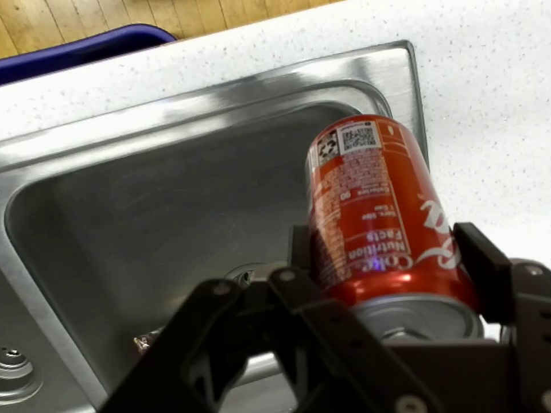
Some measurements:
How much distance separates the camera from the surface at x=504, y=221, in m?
Roughly 0.473 meters.

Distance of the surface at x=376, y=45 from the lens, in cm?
About 37.2 centimeters from the camera.

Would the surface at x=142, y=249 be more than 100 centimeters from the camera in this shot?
no

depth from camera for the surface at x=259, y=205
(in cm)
Close to 54.6 centimeters.

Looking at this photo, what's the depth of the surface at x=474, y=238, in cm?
Depth: 14.4 centimeters.

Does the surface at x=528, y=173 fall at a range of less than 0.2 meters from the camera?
no

